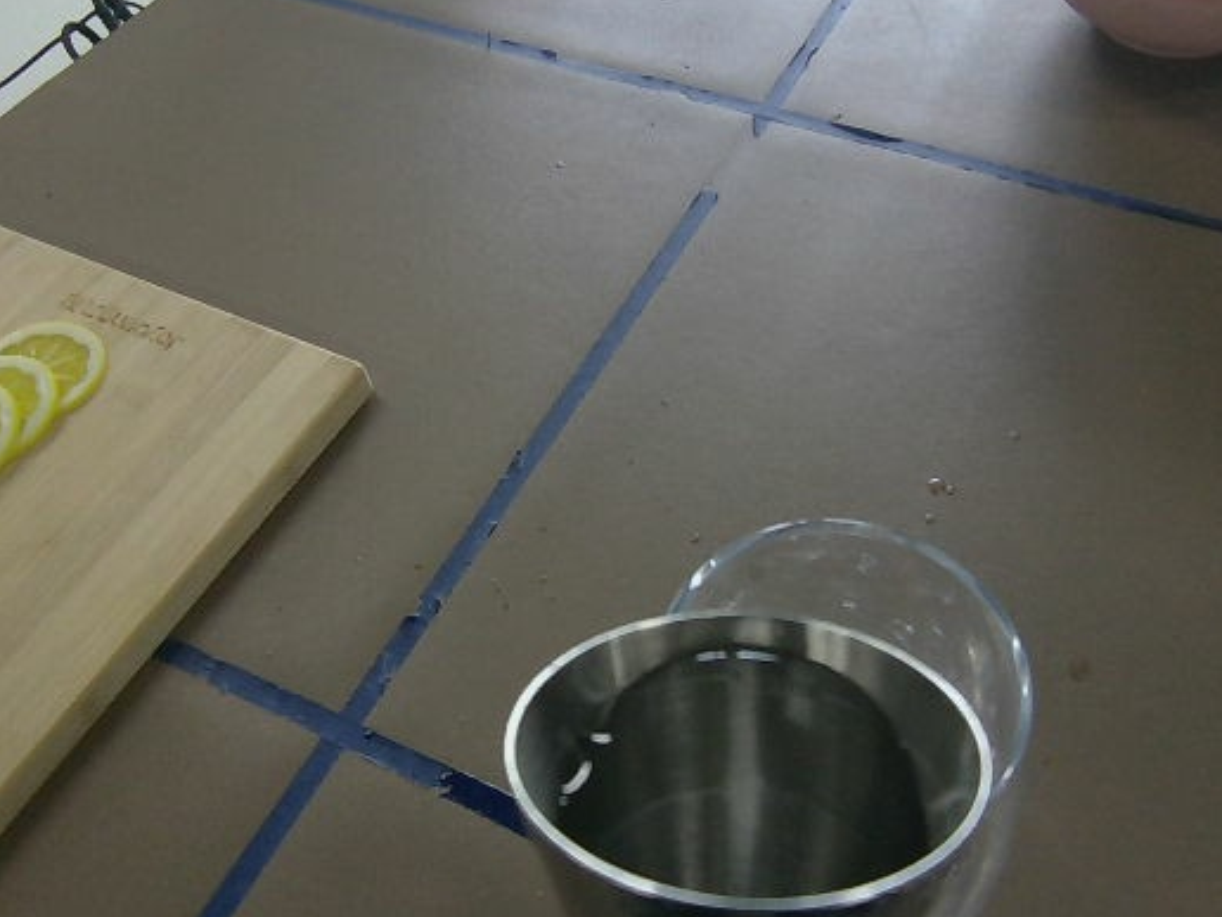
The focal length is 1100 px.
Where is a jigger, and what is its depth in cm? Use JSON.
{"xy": [754, 792], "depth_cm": 21.0}
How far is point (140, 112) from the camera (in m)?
0.62
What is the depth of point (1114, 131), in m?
0.56
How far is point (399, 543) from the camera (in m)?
0.44
